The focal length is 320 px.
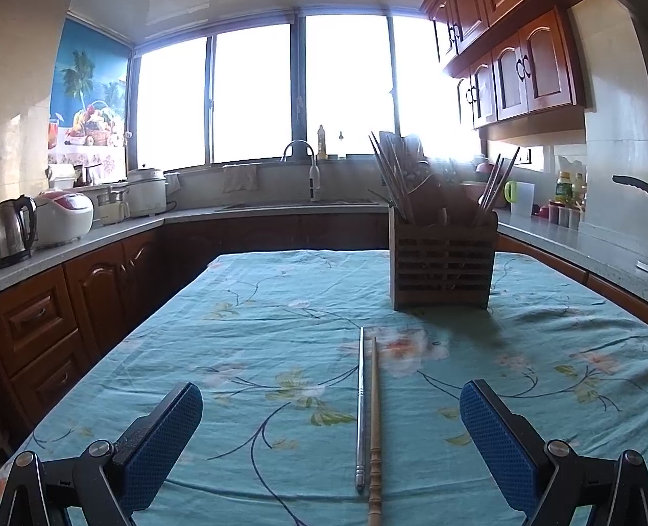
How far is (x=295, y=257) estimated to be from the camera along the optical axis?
683mm

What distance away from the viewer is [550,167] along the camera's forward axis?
1.223 m

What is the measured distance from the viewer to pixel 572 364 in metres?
0.243

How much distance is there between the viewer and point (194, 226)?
1424 mm

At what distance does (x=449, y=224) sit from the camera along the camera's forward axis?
0.377 m

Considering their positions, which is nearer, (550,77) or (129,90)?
(550,77)

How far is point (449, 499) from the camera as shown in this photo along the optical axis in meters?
0.131

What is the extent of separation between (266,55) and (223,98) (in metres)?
0.424

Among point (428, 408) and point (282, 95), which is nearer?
point (428, 408)

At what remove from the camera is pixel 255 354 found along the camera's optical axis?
305mm

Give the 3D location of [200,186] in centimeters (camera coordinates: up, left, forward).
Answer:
(50.9, 80.1, 191.8)

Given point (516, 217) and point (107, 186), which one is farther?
point (107, 186)

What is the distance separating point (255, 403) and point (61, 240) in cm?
112.8

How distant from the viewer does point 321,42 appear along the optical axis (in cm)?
178.5

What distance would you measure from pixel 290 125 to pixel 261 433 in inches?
79.29

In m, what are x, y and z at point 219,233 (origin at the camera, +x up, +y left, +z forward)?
(0.143, 0.490, 1.431)

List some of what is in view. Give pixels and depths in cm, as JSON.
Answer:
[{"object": "wooden chopstick", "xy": [375, 441], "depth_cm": 18.2}, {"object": "metal chopstick", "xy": [360, 410], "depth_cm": 21.5}, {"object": "slatted wooden utensil holder", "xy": [441, 266], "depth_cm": 39.4}, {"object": "floral teal tablecloth", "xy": [221, 344], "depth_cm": 32.4}]

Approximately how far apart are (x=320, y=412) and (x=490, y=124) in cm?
166.3
